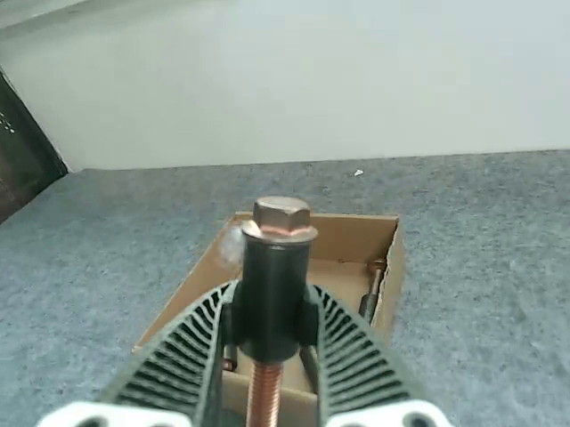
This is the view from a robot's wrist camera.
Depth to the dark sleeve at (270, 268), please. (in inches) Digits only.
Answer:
4.2
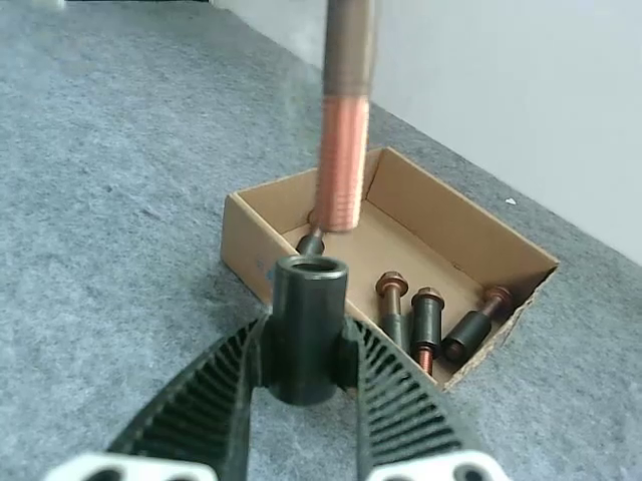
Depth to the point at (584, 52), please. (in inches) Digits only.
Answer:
15.2
